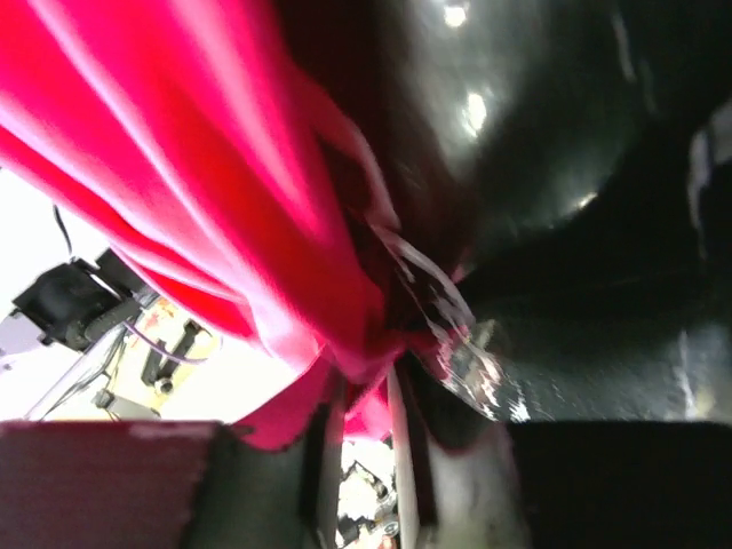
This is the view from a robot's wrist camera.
Along the viewing direction, how far away is pixel (x=504, y=402) in cm?
Answer: The depth is 13.1 cm.
What's the distance to pixel (x=84, y=442) from the camera position in cm?
Answer: The camera is 3.3 cm from pixel (x=84, y=442).
I need the actual distance from pixel (x=403, y=199) to pixel (x=488, y=467), not the on-screen one. Answer in cm.
Answer: Estimated: 6.7 cm.
